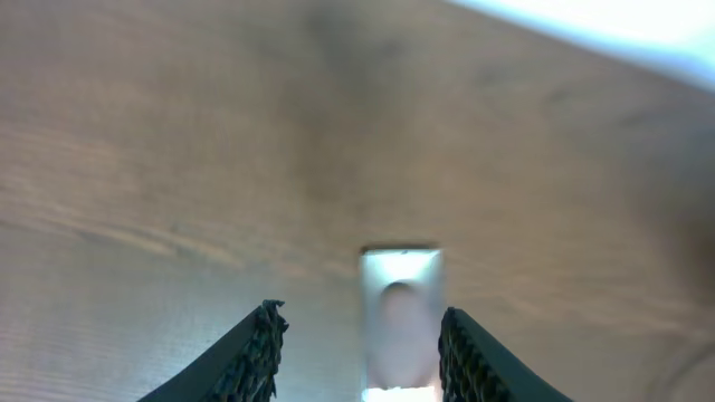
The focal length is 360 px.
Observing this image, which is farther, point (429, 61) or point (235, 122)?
point (429, 61)

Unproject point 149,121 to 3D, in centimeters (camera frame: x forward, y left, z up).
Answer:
(33.1, 19.4, 7.4)

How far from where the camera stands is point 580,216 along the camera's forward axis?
41.8 centimetres

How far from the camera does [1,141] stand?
303mm

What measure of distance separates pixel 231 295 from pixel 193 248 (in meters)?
0.054

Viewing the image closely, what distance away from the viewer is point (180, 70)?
0.345m

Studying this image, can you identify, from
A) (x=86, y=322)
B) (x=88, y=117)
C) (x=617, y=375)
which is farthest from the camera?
(x=617, y=375)

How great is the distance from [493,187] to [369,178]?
0.461 ft

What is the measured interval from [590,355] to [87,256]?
1.655 feet

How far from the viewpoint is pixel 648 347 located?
41.0cm

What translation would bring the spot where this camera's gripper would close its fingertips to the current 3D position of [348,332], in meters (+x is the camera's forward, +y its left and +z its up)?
(0.245, 0.011, -0.089)

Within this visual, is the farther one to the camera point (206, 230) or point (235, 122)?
point (235, 122)

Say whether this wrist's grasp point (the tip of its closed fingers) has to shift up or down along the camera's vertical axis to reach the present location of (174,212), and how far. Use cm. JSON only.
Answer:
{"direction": "up", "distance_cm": 2.4}

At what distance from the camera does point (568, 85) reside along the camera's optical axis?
1.462 ft

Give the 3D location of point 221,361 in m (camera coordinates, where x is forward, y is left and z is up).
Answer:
(0.067, 0.026, -0.030)

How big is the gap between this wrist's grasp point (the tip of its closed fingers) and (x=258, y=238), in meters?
0.258

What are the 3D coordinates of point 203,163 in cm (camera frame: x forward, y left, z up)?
(33.6, 14.5, 3.5)

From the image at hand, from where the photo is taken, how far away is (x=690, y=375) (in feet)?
1.366

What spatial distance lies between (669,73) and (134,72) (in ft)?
2.142

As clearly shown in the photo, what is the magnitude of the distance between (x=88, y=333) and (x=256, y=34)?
31.1 cm

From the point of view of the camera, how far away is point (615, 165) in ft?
1.448

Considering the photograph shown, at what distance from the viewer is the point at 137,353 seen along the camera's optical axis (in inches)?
11.80

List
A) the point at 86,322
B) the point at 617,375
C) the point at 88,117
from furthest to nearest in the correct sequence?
the point at 617,375 > the point at 88,117 > the point at 86,322

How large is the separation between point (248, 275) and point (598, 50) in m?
0.506

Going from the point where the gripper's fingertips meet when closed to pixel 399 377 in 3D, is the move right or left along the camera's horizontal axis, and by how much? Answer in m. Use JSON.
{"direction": "right", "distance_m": 0.038}

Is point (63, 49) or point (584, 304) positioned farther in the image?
point (584, 304)

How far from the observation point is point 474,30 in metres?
0.427
